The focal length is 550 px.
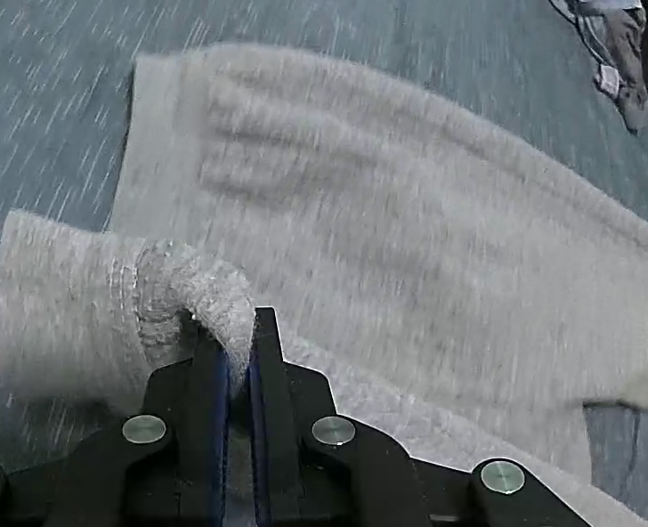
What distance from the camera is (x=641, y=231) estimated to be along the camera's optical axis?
439 millimetres

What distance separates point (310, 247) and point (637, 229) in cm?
33.3

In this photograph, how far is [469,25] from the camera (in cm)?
46.8

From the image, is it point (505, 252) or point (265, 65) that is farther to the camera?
point (505, 252)

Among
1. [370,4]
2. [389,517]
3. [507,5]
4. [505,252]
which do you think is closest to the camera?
[389,517]

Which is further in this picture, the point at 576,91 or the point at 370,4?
the point at 576,91

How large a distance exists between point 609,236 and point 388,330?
0.812 ft

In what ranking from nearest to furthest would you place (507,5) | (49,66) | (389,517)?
1. (389,517)
2. (49,66)
3. (507,5)

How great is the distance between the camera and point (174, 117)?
10.42 inches

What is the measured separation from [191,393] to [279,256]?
180 mm

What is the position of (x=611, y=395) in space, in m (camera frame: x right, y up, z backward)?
(0.218, -0.106, -0.365)

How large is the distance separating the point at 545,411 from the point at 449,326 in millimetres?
97

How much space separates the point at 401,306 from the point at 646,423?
0.28 meters

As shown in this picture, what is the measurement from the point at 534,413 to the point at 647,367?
0.16 meters

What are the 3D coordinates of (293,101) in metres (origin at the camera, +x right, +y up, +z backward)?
(-0.016, 0.089, -0.294)

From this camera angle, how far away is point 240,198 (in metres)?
0.27

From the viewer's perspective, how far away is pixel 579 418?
0.34m

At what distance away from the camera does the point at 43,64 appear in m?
0.26

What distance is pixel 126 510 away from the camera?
6.5 cm

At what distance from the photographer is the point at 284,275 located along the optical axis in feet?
0.87

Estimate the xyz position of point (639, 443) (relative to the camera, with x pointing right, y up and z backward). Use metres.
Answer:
(0.266, -0.158, -0.385)

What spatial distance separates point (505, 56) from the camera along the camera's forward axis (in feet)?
1.56

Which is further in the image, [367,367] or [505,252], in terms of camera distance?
[505,252]
